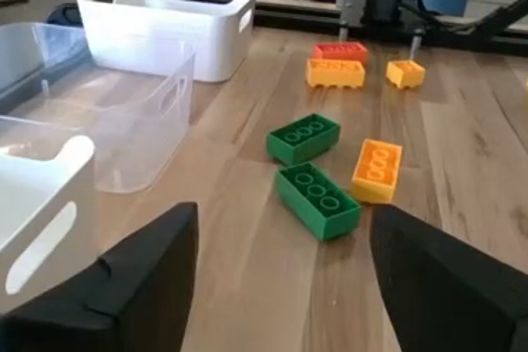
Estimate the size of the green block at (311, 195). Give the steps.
Real size ≈ 6.9 cm
Edge pixels: (284, 168), (348, 231)
Size in the image = √((348 - 284)² + (231 - 168)²) = 90 px
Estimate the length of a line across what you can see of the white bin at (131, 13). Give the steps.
Real size ≈ 19.6 cm
Edge pixels: (83, 20), (249, 38)
Size in the image = √((249 - 83)² + (38 - 20)²) = 167 px
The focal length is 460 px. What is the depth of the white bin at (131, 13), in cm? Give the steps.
Depth = focal length · real size / size in the image = 460 · 19.6 / 167 = 54.0 cm
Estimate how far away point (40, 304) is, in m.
0.062
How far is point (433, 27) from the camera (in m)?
0.678
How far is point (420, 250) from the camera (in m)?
0.082
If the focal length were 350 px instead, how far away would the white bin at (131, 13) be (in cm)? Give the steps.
Depth = focal length · real size / size in the image = 350 · 19.6 / 167 = 41.1 cm
